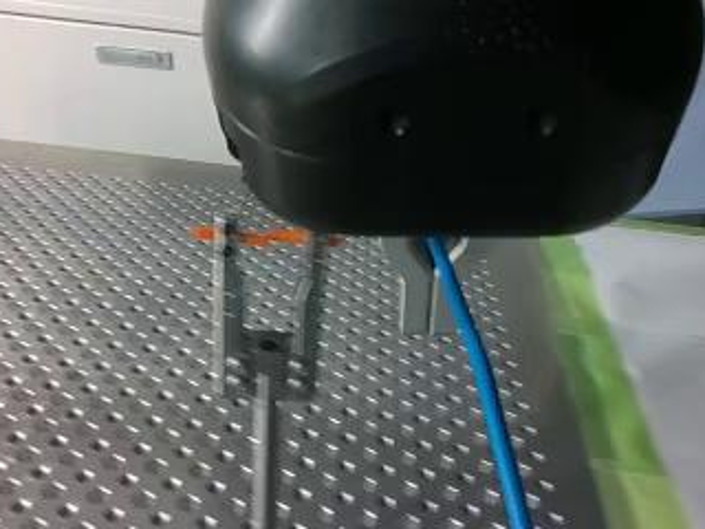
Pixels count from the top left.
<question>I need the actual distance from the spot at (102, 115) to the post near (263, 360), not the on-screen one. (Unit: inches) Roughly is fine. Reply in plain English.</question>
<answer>Just about 40 inches.</answer>
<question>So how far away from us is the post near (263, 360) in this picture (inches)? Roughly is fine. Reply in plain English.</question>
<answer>Close to 8 inches.</answer>
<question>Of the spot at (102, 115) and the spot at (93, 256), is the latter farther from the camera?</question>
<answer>No.</answer>
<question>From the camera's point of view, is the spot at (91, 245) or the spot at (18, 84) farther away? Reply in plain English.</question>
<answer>Farther: the spot at (18, 84)</answer>
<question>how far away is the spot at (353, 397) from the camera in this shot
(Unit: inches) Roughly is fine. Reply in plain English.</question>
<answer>Estimated at 15 inches.</answer>
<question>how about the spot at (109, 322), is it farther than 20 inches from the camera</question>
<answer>No.</answer>
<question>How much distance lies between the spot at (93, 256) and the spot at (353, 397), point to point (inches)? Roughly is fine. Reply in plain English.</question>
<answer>They're about 9 inches apart.</answer>
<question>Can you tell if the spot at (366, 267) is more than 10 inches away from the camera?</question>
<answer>Yes.</answer>
